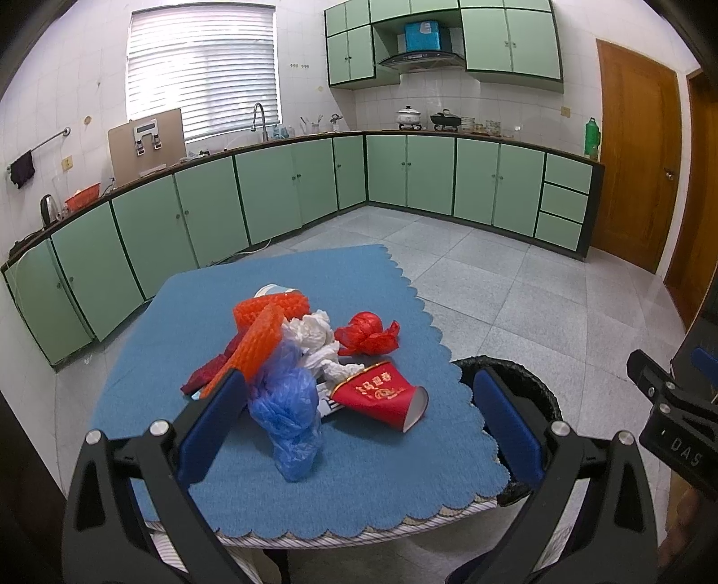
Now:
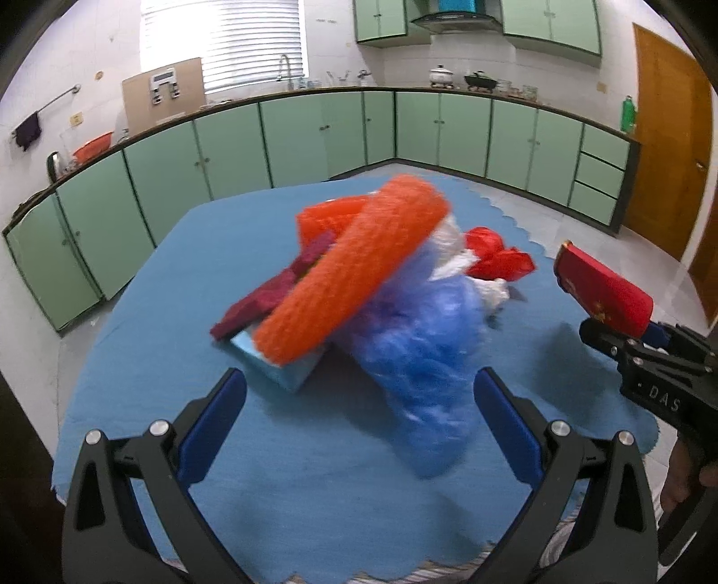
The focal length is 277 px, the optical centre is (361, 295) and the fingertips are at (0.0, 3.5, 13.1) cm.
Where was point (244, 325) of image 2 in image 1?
[198, 388]
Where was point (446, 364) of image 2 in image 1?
[289, 418]
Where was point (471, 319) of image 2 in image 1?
[301, 395]
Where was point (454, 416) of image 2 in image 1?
[299, 447]
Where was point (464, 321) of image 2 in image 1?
[296, 396]
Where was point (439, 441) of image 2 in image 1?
[291, 460]
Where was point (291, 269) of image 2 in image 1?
[224, 353]
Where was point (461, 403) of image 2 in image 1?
[304, 440]
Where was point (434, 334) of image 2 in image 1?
[281, 402]
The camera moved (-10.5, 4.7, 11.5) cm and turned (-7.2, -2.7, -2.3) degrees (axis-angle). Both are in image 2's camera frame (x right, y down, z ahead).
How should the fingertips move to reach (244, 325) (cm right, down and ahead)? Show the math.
In image 1: (198, 388)
Lens distortion: too large to triangulate
Estimated depth ≈ 19.9 cm
Right of the camera ≈ -9.0 cm
Down from the camera ≈ 2.3 cm
From the fingertips = (right, down, depth) − fingertips = (-9.0, 2.3, 19.9) − (0.0, 3.5, 13.1) = (-9.0, -1.2, 6.8) cm
Is that point where the fingertips would close? no
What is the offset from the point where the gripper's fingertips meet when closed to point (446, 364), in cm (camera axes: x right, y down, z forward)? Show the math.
In image 1: (289, 418)
Lens distortion: too large to triangulate
Estimated depth ≈ 13.8 cm
Right of the camera ≈ 4.5 cm
Down from the camera ≈ 3.7 cm
From the fingertips = (right, down, depth) − fingertips = (4.5, 3.7, 13.8) − (0.0, 3.5, 13.1) = (4.5, 0.2, 0.7) cm
Is that point where the fingertips would close? maybe
